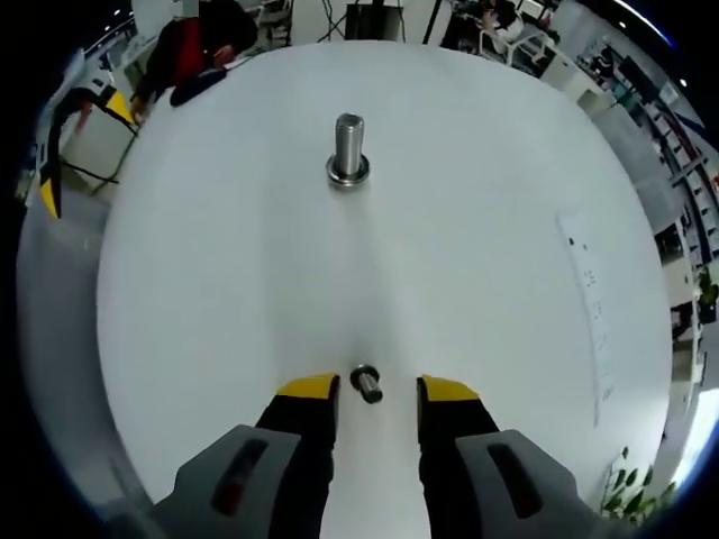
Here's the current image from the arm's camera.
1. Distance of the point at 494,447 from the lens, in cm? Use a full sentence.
Looking through the camera, the point at 494,447 is about 4.8 cm away.
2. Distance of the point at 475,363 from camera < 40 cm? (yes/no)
yes
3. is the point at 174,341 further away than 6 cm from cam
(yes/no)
yes
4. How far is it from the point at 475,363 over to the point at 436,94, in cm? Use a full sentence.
The segment joining the point at 475,363 and the point at 436,94 has a length of 33.5 cm.
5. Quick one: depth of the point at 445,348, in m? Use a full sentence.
The point at 445,348 is at a depth of 0.169 m.
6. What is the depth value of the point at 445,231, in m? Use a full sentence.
The point at 445,231 appears at a camera distance of 0.195 m.
